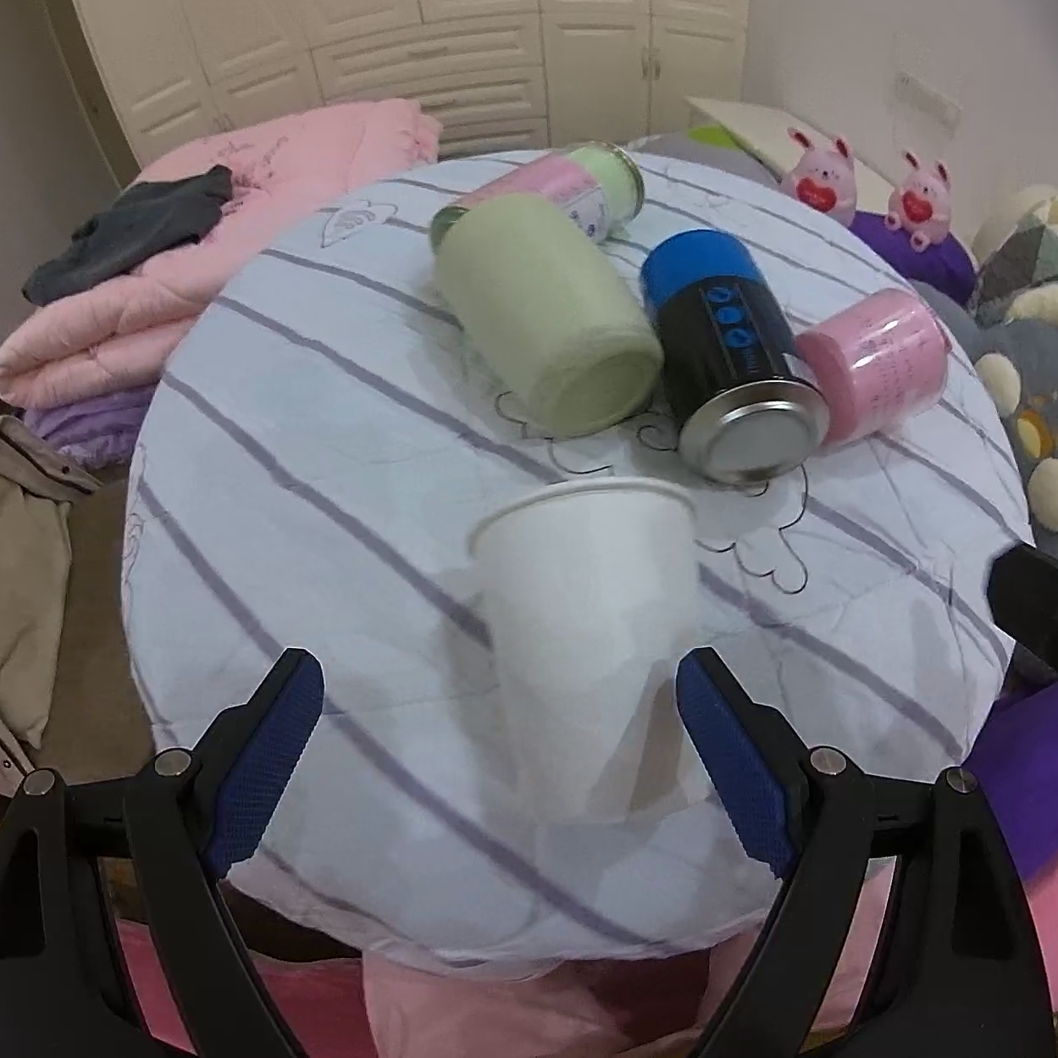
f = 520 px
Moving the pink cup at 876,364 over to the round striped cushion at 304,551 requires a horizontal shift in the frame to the left.
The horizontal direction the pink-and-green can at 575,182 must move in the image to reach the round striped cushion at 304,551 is left.
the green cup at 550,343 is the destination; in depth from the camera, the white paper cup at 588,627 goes farther
